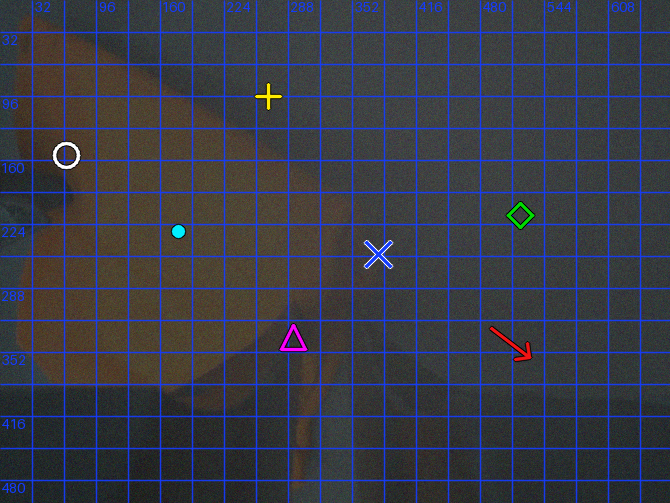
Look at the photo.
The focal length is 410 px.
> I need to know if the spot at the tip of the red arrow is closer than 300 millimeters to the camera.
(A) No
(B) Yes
B
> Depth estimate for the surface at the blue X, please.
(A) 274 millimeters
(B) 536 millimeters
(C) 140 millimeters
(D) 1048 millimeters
C
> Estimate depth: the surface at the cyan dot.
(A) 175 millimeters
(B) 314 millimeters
A
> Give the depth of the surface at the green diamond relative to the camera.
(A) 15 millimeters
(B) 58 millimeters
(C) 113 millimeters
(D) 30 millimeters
C
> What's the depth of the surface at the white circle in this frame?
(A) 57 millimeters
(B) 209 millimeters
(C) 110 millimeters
B
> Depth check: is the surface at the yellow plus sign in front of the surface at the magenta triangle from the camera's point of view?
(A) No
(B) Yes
A
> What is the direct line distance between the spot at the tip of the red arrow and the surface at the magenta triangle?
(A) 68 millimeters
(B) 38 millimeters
A
